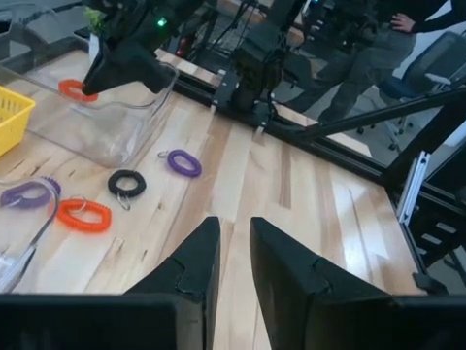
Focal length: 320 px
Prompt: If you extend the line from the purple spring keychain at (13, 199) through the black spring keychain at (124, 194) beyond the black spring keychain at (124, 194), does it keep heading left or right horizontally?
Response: Right

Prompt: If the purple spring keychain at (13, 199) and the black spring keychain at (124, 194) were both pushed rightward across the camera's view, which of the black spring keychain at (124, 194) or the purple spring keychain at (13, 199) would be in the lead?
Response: The black spring keychain

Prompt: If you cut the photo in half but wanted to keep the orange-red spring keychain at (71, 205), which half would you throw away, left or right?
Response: Right

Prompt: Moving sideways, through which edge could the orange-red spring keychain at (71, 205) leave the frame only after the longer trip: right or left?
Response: Right

